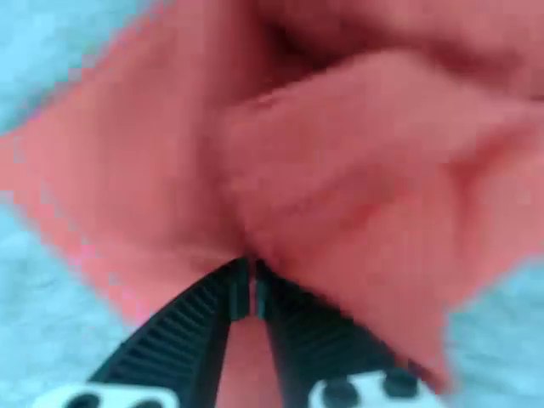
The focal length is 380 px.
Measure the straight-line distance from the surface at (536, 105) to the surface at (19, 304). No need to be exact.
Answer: 19 centimeters
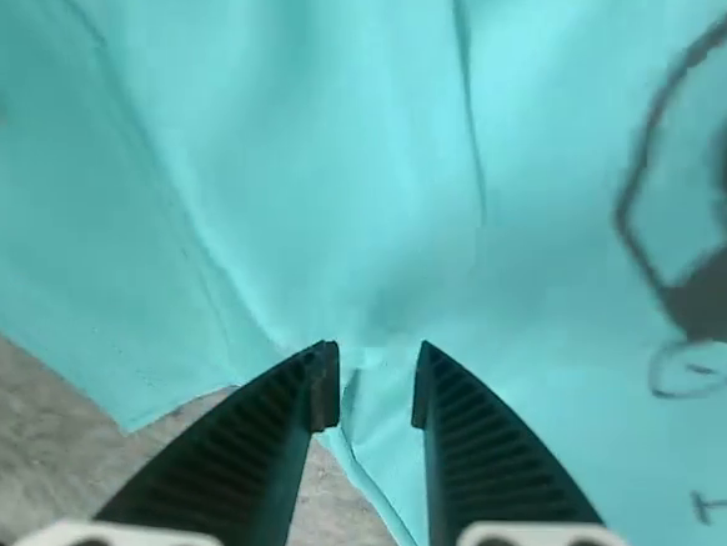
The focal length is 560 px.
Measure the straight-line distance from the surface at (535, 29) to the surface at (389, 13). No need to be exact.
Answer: 3 centimeters
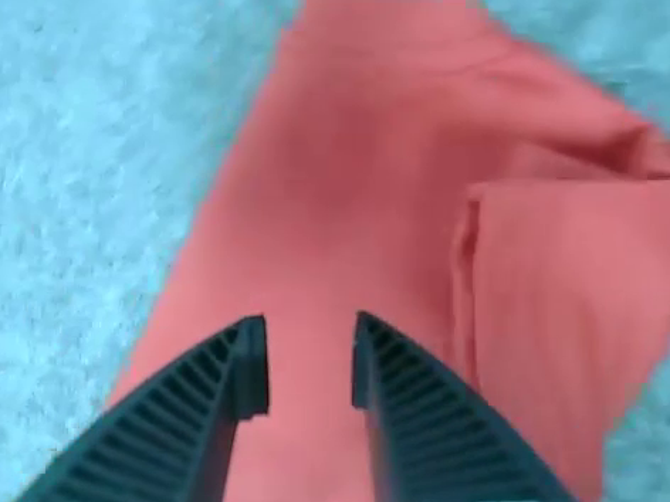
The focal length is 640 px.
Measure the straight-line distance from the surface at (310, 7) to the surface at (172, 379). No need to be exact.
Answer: 15 centimeters
